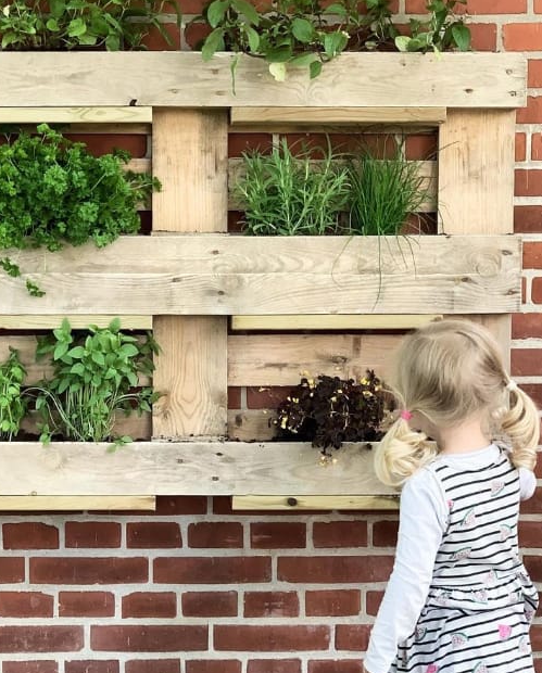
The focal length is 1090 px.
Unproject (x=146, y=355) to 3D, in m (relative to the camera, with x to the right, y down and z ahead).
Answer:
(-0.32, 0.05, 2.81)

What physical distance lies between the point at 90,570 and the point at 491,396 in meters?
1.19

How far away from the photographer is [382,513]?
9.56 feet

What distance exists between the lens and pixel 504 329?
2819mm

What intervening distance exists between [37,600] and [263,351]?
90 cm

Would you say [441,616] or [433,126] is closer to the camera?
[441,616]

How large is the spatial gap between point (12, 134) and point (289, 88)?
720 millimetres

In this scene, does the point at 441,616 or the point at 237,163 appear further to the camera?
the point at 237,163

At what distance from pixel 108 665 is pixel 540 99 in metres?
1.88

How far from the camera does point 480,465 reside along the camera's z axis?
93.4 inches

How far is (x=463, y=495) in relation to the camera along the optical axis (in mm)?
2338

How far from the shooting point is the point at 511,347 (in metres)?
2.90

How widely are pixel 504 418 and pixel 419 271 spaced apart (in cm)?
46

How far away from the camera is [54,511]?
288 cm

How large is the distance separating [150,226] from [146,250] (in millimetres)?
150

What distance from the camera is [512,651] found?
236 cm

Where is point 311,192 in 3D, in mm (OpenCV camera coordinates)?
(101, -363, 2770)

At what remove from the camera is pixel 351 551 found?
9.57 ft

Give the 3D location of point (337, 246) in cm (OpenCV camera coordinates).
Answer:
(17, -22, 275)

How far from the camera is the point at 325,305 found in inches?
108
